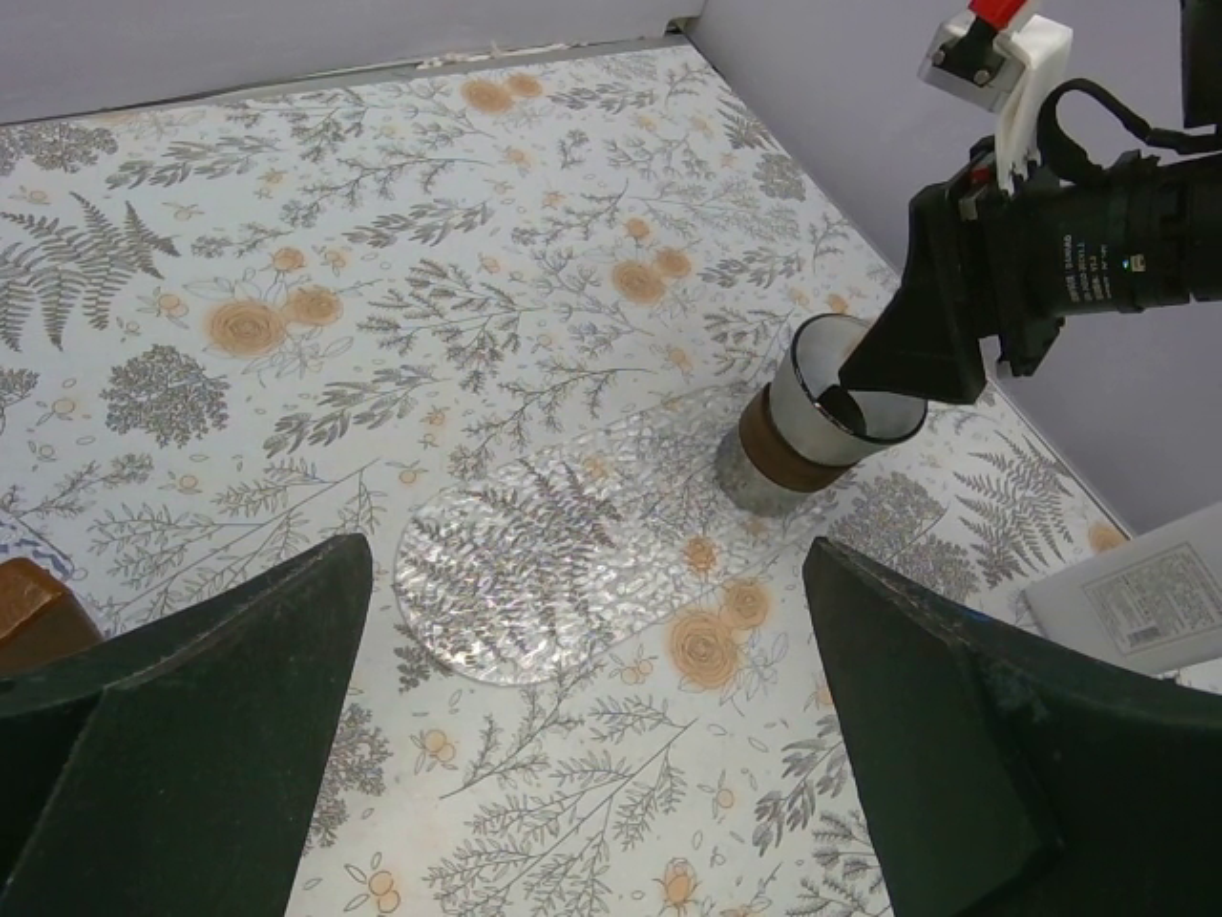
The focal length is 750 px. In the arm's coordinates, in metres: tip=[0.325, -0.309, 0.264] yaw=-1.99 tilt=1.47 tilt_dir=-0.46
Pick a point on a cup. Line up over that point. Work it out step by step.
Cup: at (804, 430)
Going straight down, the gripper lands at: (417, 780)
Error right in the picture ≈ 0.163 m
Error up in the picture ≈ 0.163 m
Picture right, in the arm's axes = (cos(yaw), sin(yaw)) = (cos(-1.99), sin(-1.99)) = (-0.407, -0.913)
Picture up, in the arm's axes = (-sin(yaw), cos(yaw)) = (0.913, -0.407)
Move = error right * picture right + error up * picture up = 0.163 * (-0.407, -0.913) + 0.163 * (0.913, -0.407) = (0.082, -0.215) m
Goal = tip + move = (0.325, -0.309) + (0.082, -0.215) = (0.407, -0.524) m
Length of the move = sqrt(0.082^2 + (-0.215)^2) = 0.230 m
Lined up before the move (within 0.02 m)? 0.230 >= 0.02, so no
